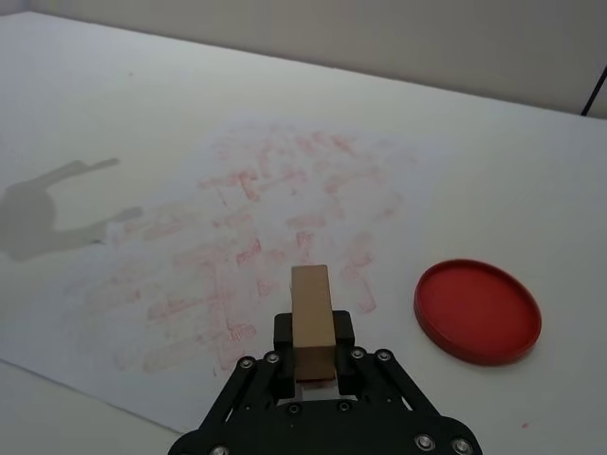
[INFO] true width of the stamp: 1.8 centimeters
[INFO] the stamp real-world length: 5.1 centimeters
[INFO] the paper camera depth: 24.0 centimeters
